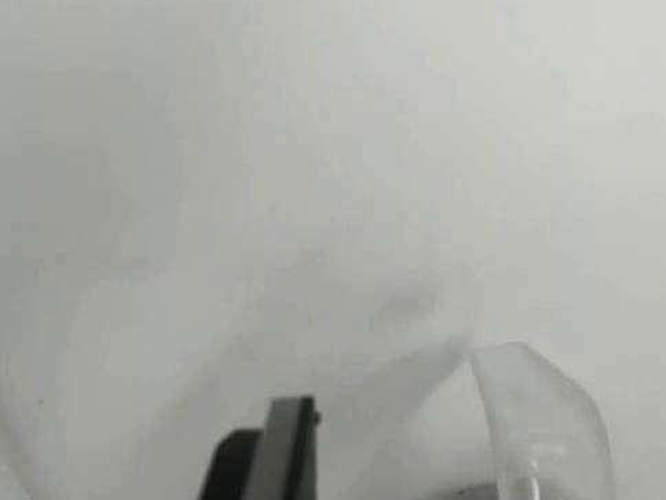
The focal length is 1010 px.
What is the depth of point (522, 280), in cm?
31.2
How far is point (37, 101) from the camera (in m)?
0.297
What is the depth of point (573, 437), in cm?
31.7
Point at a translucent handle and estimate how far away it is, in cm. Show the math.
Position in the image: (545, 422)
Edge pixels: (494, 452), (605, 432)
Span in the image = sqrt((605 - 494)**2 + (452 - 432)**2) = 113 px
Real span ~ 3.6 cm
Depth = focal length * real span / span in the image = 1010 * 3.6 / 113 = 32.2 cm
